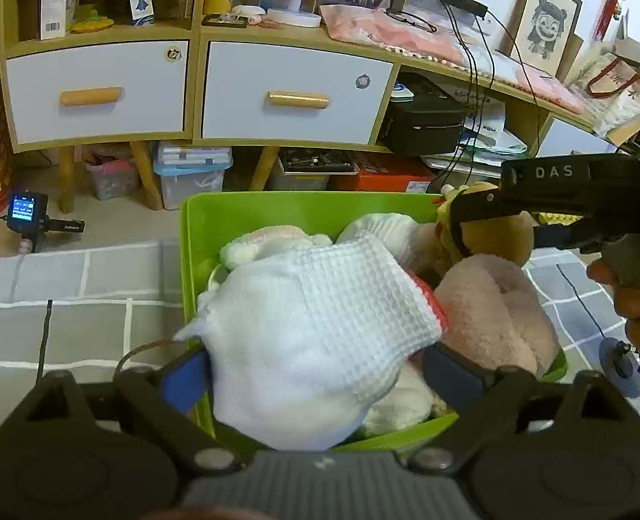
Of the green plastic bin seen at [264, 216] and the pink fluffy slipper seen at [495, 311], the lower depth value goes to the pink fluffy slipper.
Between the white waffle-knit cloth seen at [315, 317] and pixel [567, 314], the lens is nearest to the white waffle-knit cloth seen at [315, 317].
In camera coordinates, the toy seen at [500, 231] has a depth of 23 cm.
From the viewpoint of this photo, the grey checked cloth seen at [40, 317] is 23 cm away.
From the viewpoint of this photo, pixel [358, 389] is 12 cm away.
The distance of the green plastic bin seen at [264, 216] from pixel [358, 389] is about 21 cm.
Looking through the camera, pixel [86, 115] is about 57 cm away.
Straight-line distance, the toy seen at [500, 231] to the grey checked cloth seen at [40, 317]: 35 cm.
